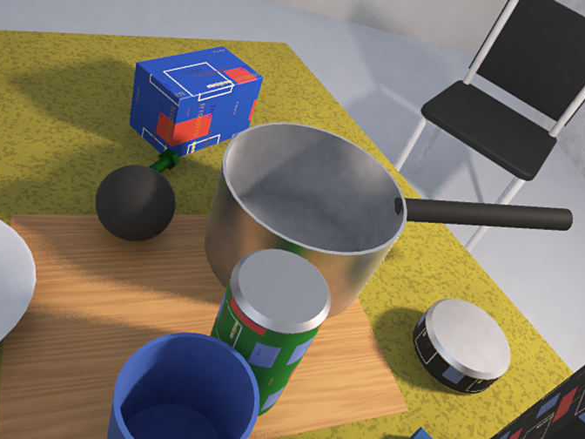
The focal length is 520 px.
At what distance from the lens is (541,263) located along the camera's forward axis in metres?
2.130

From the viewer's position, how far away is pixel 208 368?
338mm

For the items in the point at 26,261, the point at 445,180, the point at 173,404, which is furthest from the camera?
the point at 445,180

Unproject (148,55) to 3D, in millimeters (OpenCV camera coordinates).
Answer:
(-191, -218, 702)

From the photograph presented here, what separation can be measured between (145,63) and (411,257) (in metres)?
0.347

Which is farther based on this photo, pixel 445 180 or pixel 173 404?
pixel 445 180

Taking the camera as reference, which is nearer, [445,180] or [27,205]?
[27,205]

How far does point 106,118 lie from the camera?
23.00 inches

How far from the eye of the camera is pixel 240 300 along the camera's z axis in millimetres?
311

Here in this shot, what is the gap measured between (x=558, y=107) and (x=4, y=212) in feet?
6.283

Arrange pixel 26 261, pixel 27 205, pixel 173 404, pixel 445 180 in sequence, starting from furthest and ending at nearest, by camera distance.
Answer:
1. pixel 445 180
2. pixel 27 205
3. pixel 26 261
4. pixel 173 404

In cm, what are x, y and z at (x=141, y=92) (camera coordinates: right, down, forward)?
(-15.7, -13.2, 54.9)

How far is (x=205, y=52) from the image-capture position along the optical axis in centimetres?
59.1

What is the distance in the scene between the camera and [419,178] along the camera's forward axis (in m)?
2.299

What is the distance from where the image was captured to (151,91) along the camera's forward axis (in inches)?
21.10

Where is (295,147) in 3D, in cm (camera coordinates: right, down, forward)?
(0.3, -7.3, 53.2)

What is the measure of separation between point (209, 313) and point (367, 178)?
8.08 inches

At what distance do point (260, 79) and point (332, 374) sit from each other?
33.4 centimetres

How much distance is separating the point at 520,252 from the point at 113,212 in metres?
2.033

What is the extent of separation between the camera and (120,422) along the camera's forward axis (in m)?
0.271

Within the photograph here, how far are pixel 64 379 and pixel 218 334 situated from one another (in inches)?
4.68

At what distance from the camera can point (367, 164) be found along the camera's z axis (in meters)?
0.518
